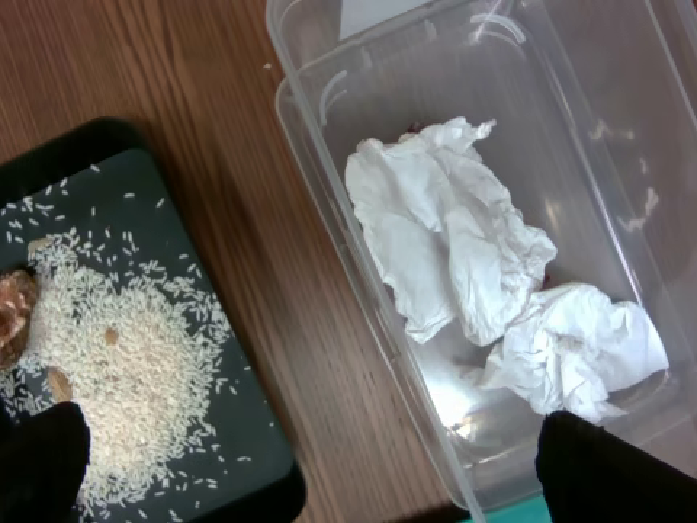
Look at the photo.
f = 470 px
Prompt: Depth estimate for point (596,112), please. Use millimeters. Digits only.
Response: 324

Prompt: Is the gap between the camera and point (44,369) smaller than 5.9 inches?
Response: no

